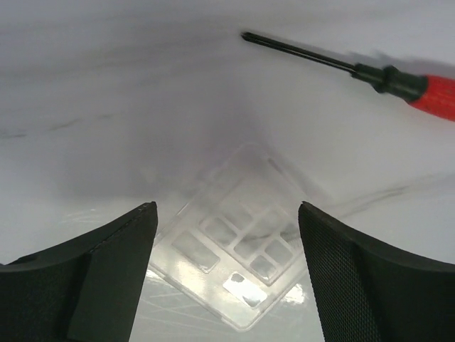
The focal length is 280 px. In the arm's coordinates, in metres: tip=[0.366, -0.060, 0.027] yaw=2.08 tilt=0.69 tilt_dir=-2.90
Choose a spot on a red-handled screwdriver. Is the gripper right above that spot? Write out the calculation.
Red-handled screwdriver: at (429, 92)
Going straight down, the gripper lands at: (211, 196)
Error right in the picture ≈ 0.125 m
Error up in the picture ≈ 0.060 m
Picture right, in the arm's axes = (cos(yaw), sin(yaw)) = (cos(2.08), sin(2.08)) = (-0.487, 0.873)
Picture up, in the arm's axes = (-sin(yaw), cos(yaw)) = (-0.873, -0.487)
Move = error right * picture right + error up * picture up = 0.125 * (-0.487, 0.873) + 0.060 * (-0.873, -0.487) = (-0.113, 0.080) m
New position = tip + move = (0.366, -0.060) + (-0.113, 0.080) = (0.253, 0.020) m
Distance to move = sqrt((-0.113)^2 + 0.080^2) = 0.138 m
Lined up (within 0.02 m)? 0.138 >= 0.02, so no
